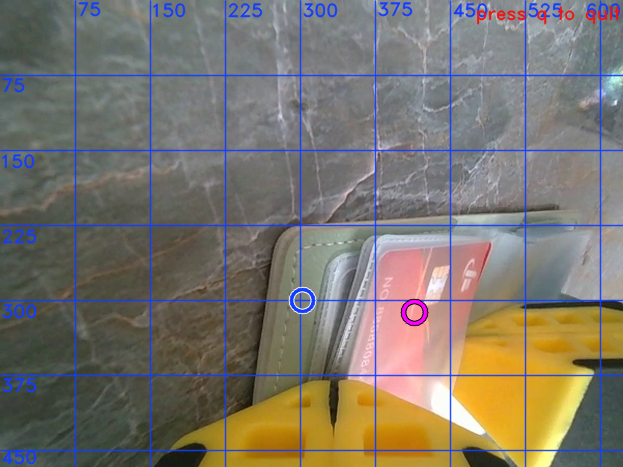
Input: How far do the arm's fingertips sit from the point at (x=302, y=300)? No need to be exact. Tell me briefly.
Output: Approximately 28 mm.
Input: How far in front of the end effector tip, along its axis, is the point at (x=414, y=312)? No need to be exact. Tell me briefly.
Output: About 17 mm along the axis.
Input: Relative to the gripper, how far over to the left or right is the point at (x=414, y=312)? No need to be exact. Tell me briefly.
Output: About 21 mm right, I think.
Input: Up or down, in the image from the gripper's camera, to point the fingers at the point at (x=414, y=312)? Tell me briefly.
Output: Up.
